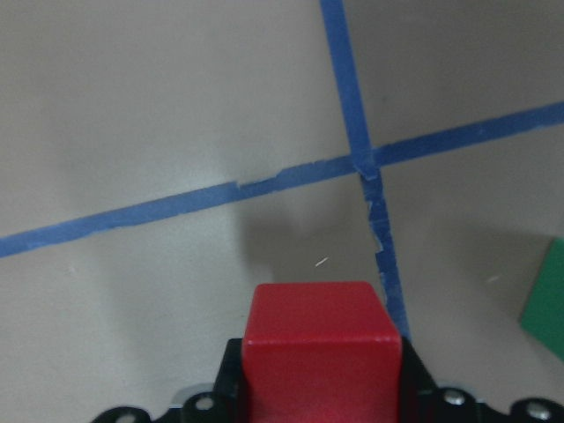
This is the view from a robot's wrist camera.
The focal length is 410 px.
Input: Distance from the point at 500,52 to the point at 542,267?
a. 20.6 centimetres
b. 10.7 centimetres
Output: b. 10.7 centimetres
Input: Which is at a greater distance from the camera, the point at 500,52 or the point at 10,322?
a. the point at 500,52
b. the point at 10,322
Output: b. the point at 10,322
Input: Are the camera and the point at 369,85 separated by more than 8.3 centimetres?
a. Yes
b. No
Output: a. Yes
